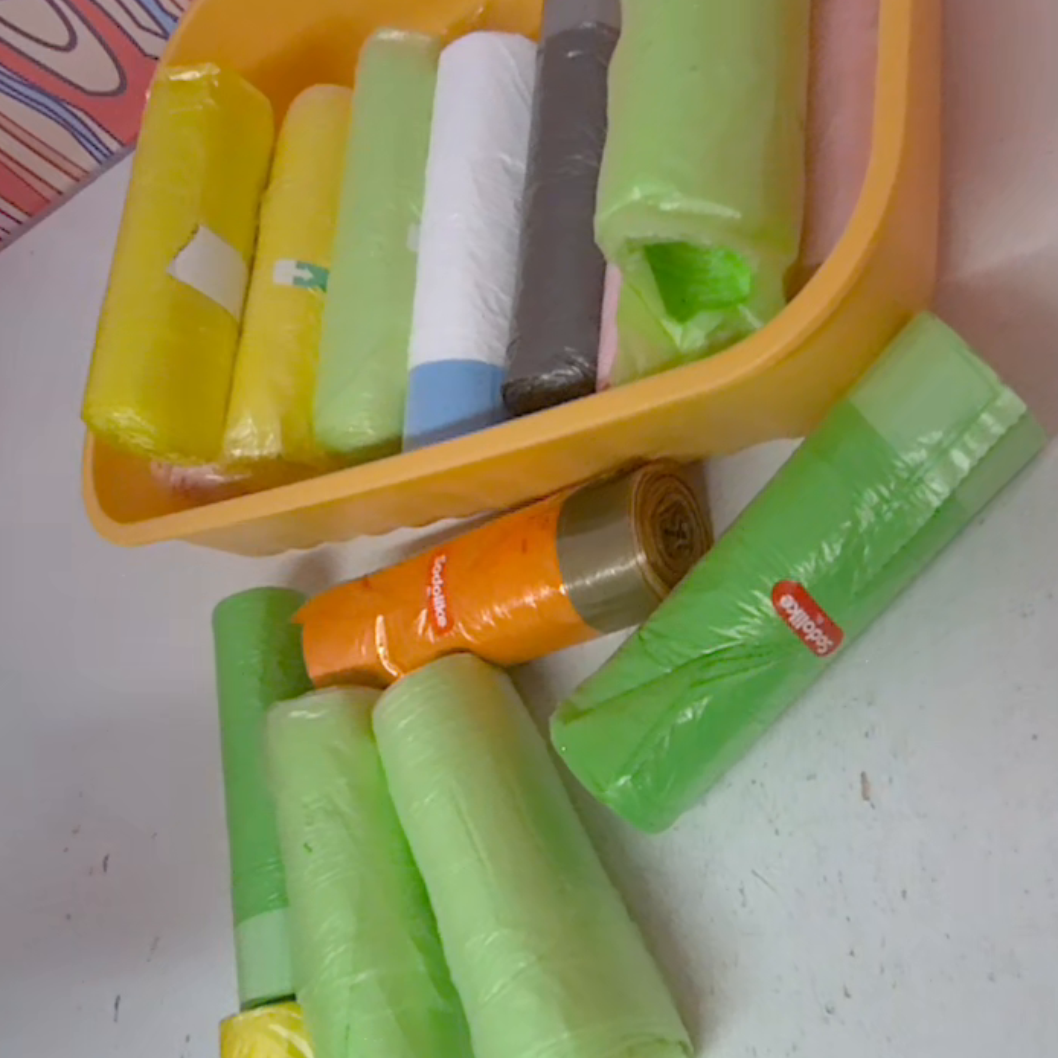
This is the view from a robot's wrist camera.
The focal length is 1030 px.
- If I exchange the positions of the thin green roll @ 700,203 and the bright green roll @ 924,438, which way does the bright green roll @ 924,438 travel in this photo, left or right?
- Left.
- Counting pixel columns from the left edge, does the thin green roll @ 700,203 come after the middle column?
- Yes.
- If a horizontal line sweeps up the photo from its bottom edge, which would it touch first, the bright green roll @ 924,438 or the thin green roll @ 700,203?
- The bright green roll.
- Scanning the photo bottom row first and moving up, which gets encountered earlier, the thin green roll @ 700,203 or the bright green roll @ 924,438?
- The bright green roll.
